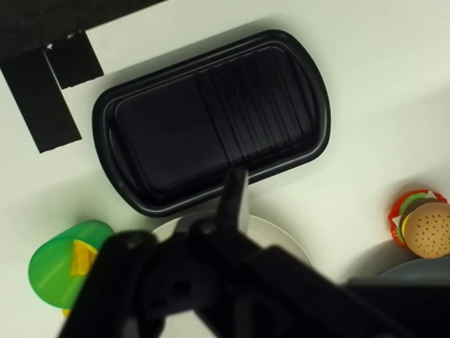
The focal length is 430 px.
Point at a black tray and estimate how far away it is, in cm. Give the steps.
Location: (213, 123)
Edge pixels: (102, 167), (323, 82)
Apparent size = sqrt((323 - 102)**2 + (167 - 82)**2) = 237 px
Actual size ~ 25.7 cm
Distance from the camera = focal length * actual size / apparent size = 430 * 25.7 / 237 = 46.6 cm
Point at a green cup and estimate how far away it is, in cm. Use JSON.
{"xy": [46, 268], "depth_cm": 46.3}
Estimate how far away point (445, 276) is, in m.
0.533
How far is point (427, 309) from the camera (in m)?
0.088
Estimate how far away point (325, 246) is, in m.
0.536
